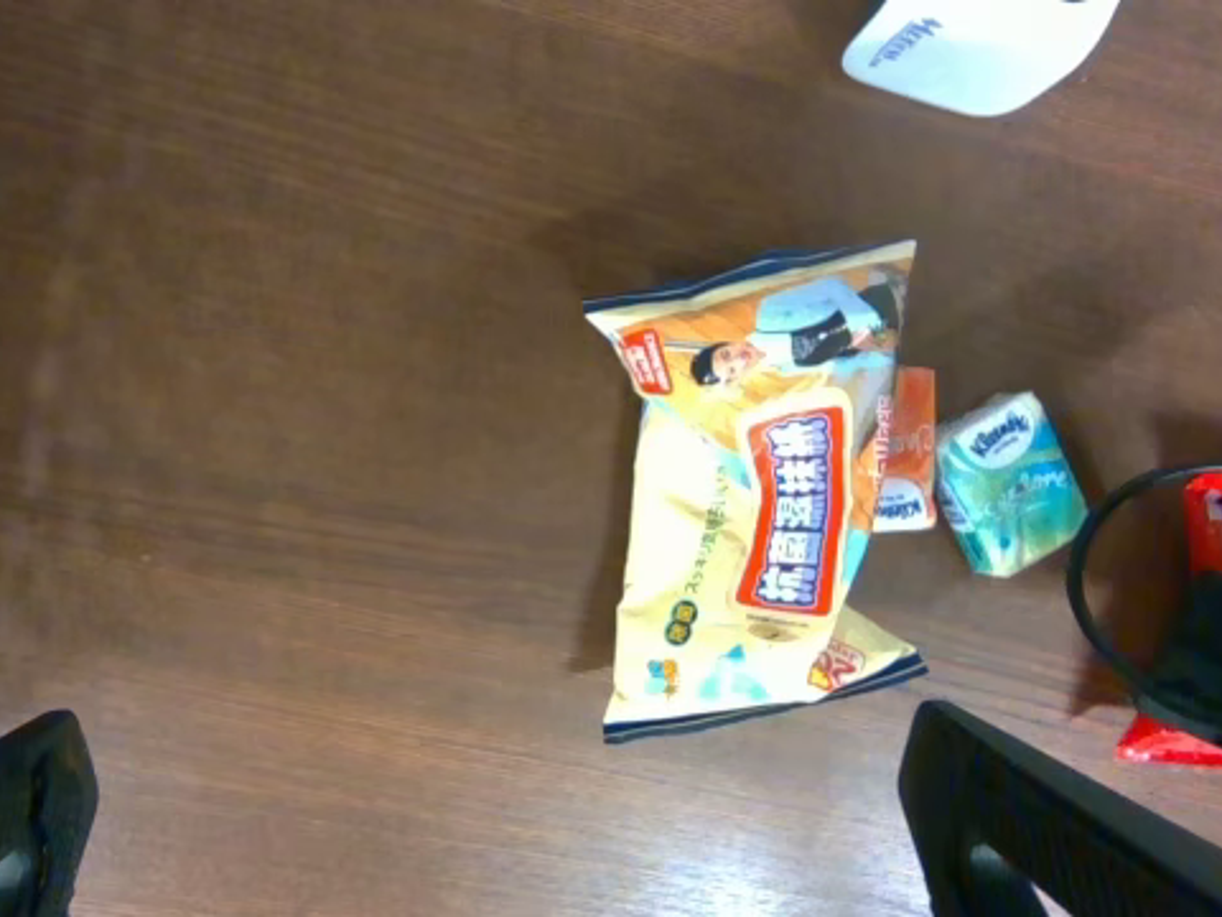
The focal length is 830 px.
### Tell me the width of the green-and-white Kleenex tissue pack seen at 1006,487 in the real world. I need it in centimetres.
Around 6cm across.

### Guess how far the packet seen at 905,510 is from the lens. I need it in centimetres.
Roughly 38cm from the viewpoint.

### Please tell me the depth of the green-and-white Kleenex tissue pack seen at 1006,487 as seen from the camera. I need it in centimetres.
Somewhere near 38cm.

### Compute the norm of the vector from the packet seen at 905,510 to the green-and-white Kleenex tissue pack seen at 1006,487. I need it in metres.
Estimated: 0.05m.

